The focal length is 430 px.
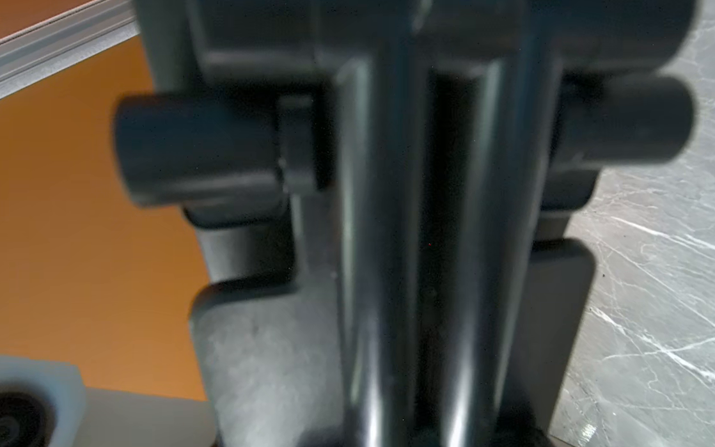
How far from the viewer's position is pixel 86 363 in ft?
2.024

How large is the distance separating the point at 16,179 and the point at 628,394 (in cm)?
73.4

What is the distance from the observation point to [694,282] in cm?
24.1

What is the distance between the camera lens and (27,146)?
1.940 feet

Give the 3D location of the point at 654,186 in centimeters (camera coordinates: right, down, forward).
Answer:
(16.5, -1.9, 22.7)

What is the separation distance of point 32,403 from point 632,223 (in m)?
0.290

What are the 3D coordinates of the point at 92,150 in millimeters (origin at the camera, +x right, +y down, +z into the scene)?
(-365, -96, 618)

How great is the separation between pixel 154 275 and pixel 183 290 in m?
0.045

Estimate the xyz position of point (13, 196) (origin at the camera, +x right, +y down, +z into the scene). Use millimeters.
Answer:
(-444, -34, 587)

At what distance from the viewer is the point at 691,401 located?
11.75 inches

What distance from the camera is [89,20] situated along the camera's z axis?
23.48 inches

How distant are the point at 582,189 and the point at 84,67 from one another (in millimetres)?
718

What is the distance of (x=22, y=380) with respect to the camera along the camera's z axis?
0.419ft

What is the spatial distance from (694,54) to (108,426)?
0.257m

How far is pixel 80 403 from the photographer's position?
0.131 metres

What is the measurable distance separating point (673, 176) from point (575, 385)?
0.259 m

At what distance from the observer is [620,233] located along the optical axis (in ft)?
0.867

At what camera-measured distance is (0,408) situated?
0.122 meters
